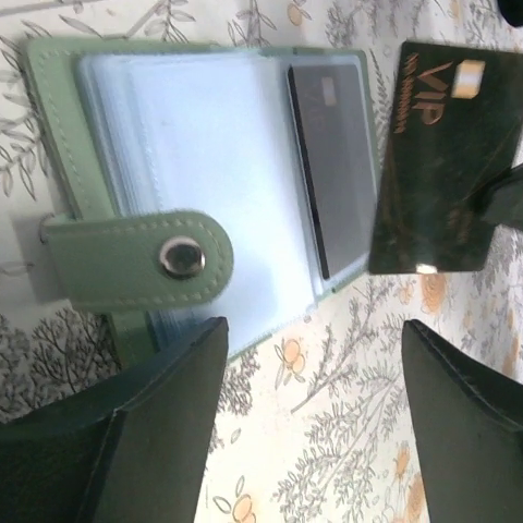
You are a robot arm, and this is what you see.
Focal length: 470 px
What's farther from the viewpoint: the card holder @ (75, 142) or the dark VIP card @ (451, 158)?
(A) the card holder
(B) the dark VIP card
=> (B)
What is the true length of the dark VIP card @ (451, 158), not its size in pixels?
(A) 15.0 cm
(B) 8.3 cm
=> (B)
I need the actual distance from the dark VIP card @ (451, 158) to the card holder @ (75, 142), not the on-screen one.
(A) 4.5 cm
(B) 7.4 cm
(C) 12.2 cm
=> (C)
